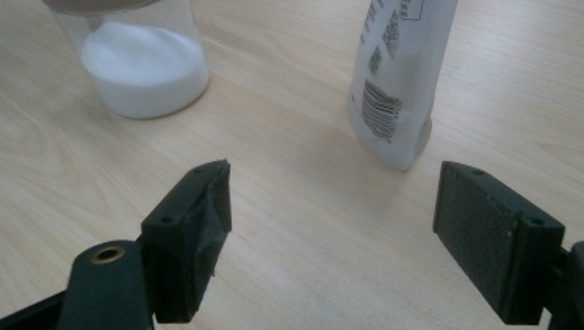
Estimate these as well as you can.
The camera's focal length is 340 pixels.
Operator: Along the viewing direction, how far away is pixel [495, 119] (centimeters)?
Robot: 22.8
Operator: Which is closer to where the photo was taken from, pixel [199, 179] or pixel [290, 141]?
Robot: pixel [199, 179]
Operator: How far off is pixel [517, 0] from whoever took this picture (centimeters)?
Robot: 32.8
